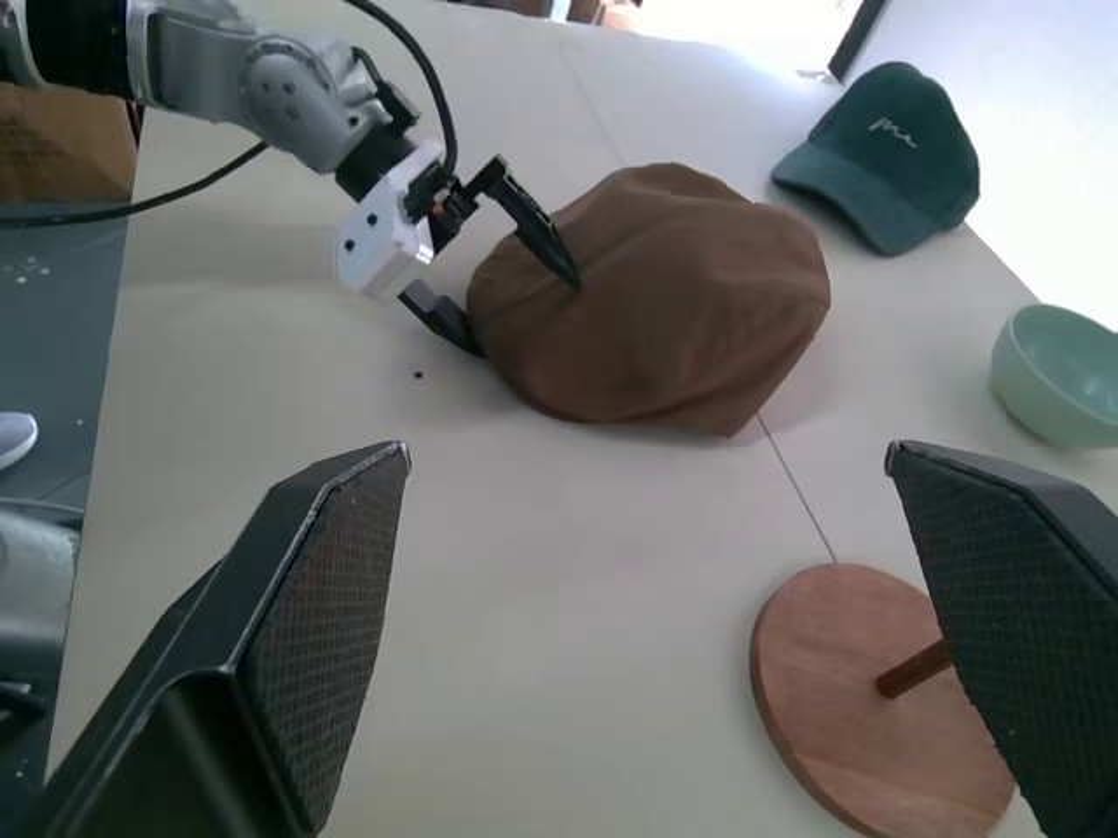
> If the brown cap at (704,297) and the dark grey baseball cap at (886,156) are sorted by x with reverse=False, which ends up last, the brown cap at (704,297) or the dark grey baseball cap at (886,156)?
the dark grey baseball cap
> If the brown cap at (704,297) were moved to the other side of the dark grey baseball cap at (886,156), which way would it travel in the picture, right or left?
right
> To push the reddish-brown hat stand at (870,720) off the farther of the photo's left and right edges, which side of it do I poke, right or left?
right
> By the rule that equal-sized things look smaller with distance, which of two equal-sized objects at these positions would seem smallest, the brown cap at (704,297) or the dark grey baseball cap at (886,156)?
the dark grey baseball cap
